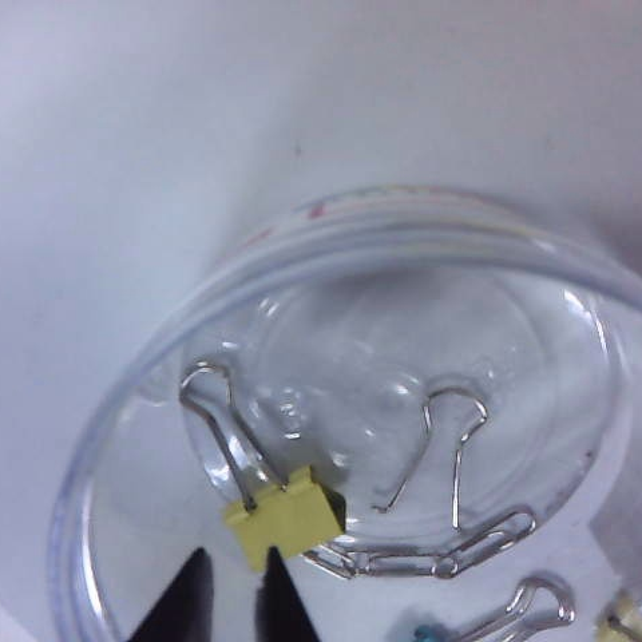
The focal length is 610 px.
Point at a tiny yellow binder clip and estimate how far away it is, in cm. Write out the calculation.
Position in the image: (294, 514)
Endpoints: (197, 361), (307, 550)
Apparent size = √((307 - 197)² + (550 - 361)²) = 219 px
Real size ≈ 5.0 cm
Distance = focal length · real size / apparent size = 610 · 5.0 / 219 = 13.9 cm
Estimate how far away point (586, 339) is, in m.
0.135
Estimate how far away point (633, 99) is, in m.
0.120
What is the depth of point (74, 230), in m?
0.137
